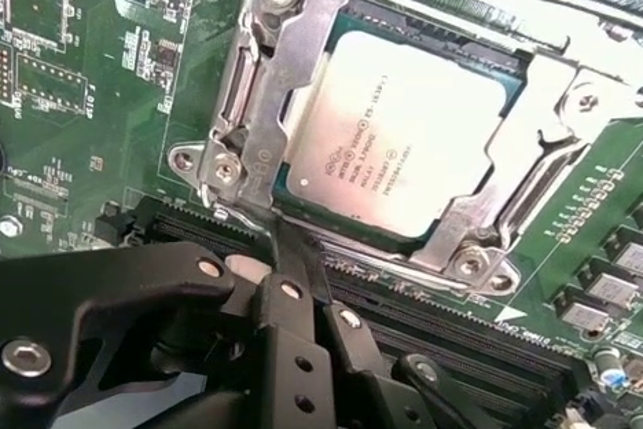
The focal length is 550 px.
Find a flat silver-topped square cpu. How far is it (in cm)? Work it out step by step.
Location: (405, 131)
Opposite edges: (308, 105), (487, 171)
Apparent size = √((487 - 308)² + (171 - 105)²) = 191 px
Physical size ≈ 4.5 cm
Distance = focal length × physical size / apparent size = 550 × 4.5 / 191 = 13.0 cm
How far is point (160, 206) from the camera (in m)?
0.161
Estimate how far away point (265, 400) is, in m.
0.082
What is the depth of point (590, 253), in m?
0.142
